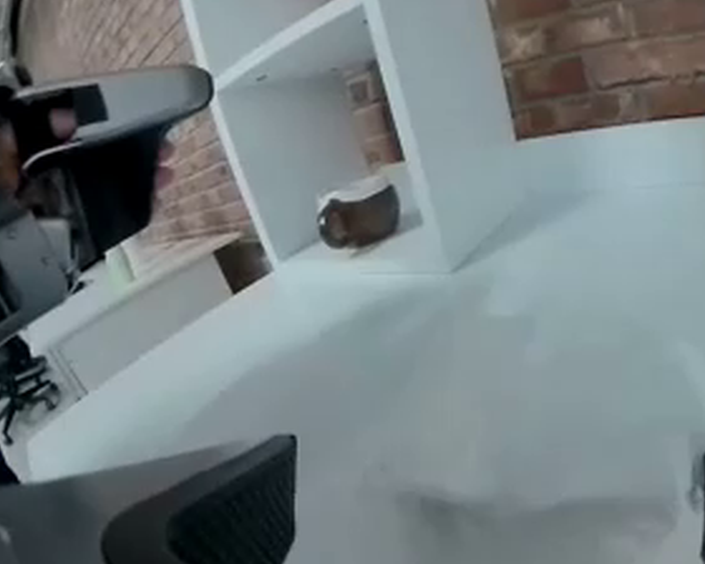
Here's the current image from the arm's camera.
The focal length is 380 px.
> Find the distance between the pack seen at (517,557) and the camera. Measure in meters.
The camera is 0.110m from the pack seen at (517,557).
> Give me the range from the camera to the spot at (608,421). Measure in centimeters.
It's about 13.6cm away.
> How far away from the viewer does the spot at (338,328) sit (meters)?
The camera is 0.323m from the spot at (338,328).
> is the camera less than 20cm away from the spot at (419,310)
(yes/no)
no
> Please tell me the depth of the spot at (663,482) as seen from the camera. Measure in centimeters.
It's about 10.0cm away.
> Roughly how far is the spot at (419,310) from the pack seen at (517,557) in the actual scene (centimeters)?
Straight line: 20.1cm.
